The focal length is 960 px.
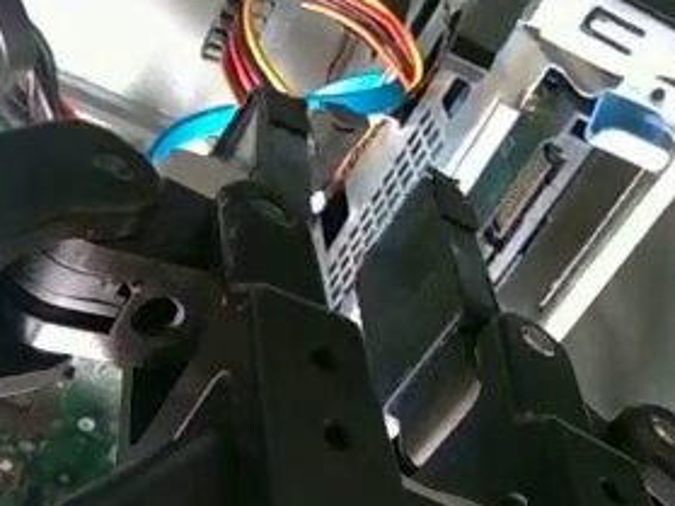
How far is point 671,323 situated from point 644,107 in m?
0.11

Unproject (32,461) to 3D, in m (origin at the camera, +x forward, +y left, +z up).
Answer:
(0.421, 0.136, -0.093)

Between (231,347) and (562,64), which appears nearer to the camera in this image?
(231,347)

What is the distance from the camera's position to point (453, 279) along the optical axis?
0.429 feet

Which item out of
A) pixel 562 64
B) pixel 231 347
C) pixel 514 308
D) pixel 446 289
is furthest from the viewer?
pixel 514 308

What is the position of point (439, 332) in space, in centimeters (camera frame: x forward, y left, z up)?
(12.6, -1.3, -1.0)

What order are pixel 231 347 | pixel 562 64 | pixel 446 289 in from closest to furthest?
1. pixel 231 347
2. pixel 446 289
3. pixel 562 64

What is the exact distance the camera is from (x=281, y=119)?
14.5 centimetres

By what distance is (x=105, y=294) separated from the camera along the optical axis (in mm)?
103

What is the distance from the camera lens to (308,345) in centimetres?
9.1

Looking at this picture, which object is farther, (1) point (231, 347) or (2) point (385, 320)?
(2) point (385, 320)

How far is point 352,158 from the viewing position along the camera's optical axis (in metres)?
0.29

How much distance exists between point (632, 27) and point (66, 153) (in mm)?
116

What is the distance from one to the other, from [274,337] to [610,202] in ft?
0.47

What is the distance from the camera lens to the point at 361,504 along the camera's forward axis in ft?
0.25

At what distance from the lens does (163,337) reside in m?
0.11

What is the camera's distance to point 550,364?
12.2 centimetres

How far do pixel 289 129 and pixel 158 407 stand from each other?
0.05 meters

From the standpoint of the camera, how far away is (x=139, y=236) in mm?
105

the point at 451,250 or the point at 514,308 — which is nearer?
the point at 451,250

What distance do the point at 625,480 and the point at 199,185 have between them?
0.06 meters

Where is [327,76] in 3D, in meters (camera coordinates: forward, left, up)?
(0.346, 0.004, 0.064)
